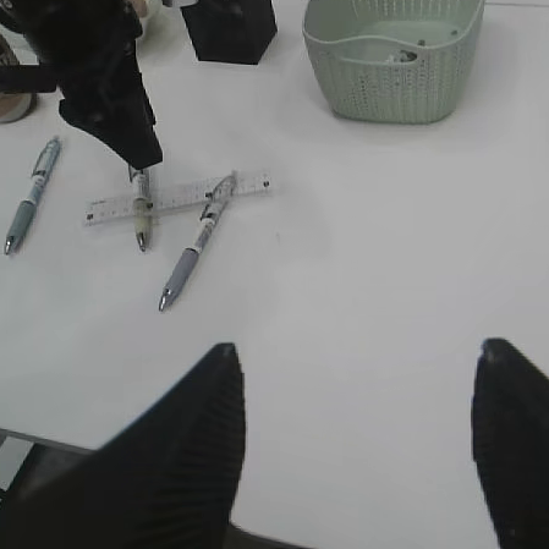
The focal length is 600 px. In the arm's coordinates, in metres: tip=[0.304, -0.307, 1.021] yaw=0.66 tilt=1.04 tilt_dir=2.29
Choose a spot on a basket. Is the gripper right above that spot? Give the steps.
Basket: at (395, 48)
Spot straight below the gripper: (390, 546)
Offset right in the image ≈ 0.021 m
Offset up in the image ≈ 0.378 m
Image right, in the arm's axes = (cos(yaw), sin(yaw)) = (cos(0.66), sin(0.66)) = (0.790, 0.613)
Image up, in the arm's axes = (-sin(yaw), cos(yaw)) = (-0.613, 0.790)
Move = offset right * image right + offset up * image up = 0.021 * (0.790, 0.613) + 0.378 * (-0.613, 0.790) = (-0.215, 0.311) m
Goal = tip + move = (0.304, -0.307) + (-0.215, 0.311) = (0.089, 0.004) m
Distance to move = sqrt((-0.215)^2 + 0.311^2) = 0.378 m
Lined up (within 0.02 m)? 0.378 >= 0.02, so no
